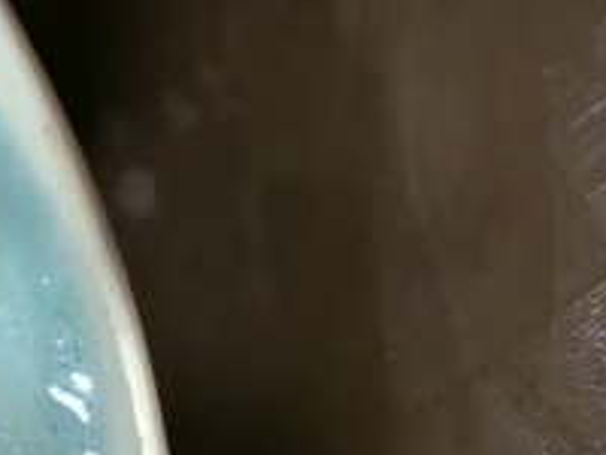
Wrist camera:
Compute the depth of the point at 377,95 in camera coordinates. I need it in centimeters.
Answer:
8.2 cm
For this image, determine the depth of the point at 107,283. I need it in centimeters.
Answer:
8.6 cm
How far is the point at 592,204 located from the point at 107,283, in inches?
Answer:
1.6 in
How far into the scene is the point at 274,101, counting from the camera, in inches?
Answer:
3.3 in
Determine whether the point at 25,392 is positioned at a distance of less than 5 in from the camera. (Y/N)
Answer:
Y
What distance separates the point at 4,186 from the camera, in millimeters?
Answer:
86 mm
